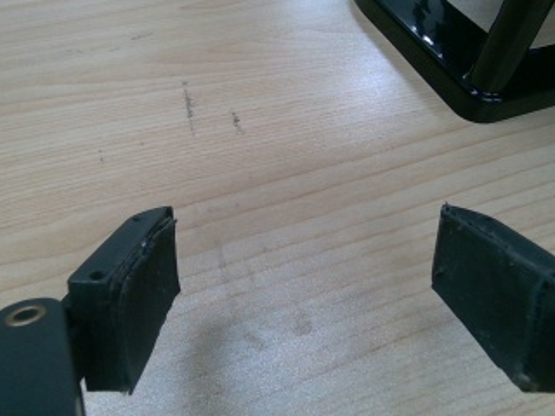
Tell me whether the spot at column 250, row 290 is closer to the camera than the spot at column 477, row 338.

no

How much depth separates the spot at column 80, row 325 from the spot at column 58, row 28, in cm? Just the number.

17.1

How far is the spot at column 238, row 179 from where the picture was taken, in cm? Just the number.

16.0

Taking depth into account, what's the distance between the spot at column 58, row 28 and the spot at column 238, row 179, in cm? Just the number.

17.8

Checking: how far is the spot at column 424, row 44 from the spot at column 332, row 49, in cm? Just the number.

4.9

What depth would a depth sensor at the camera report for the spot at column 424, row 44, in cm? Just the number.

19.2

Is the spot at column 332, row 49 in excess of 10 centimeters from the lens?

yes

